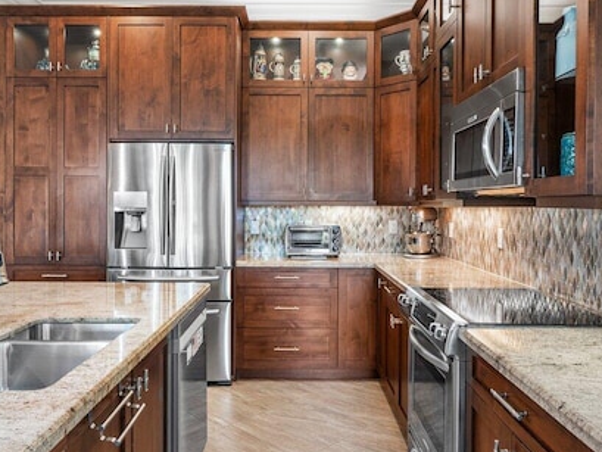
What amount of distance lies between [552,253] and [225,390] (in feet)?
7.79

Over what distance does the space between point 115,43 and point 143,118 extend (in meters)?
0.57

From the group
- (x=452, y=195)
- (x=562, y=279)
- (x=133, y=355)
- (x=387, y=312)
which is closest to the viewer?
(x=133, y=355)

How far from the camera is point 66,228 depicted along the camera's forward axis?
158 inches

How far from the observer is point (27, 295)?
7.79ft

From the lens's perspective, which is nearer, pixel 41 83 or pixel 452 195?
pixel 452 195

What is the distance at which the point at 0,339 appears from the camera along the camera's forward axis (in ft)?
5.59

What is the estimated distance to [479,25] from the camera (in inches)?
93.7

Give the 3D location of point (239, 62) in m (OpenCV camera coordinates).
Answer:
(-0.46, -1.20, 4.10)

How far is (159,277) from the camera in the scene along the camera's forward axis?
392cm

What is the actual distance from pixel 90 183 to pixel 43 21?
1.21 meters

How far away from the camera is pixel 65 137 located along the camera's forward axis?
3989 millimetres

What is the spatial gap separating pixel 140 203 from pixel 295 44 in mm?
1715

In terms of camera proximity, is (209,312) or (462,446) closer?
(462,446)

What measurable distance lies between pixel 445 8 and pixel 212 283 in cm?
231

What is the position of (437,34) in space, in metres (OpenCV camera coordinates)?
(0.78, -1.10, 3.17)

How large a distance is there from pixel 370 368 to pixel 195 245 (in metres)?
1.55

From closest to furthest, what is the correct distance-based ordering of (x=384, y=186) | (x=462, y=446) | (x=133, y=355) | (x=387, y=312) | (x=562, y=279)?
(x=133, y=355)
(x=462, y=446)
(x=562, y=279)
(x=387, y=312)
(x=384, y=186)

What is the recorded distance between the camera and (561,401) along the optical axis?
3.89 ft

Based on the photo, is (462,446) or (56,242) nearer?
(462,446)

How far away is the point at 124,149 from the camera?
3923 mm

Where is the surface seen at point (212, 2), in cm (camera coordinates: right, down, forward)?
(-70, -177, 438)

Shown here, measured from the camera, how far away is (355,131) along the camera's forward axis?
4305mm
